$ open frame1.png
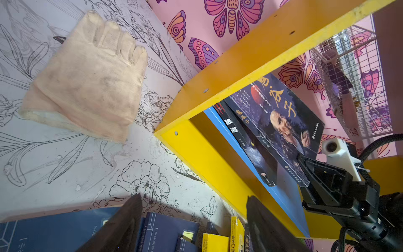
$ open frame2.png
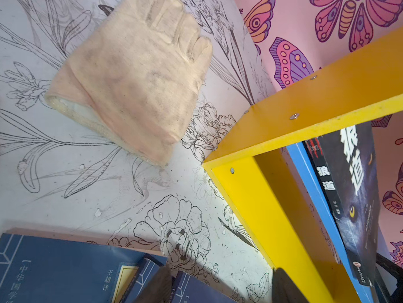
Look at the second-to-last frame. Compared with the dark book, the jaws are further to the left in the image.
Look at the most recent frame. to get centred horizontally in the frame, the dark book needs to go right.
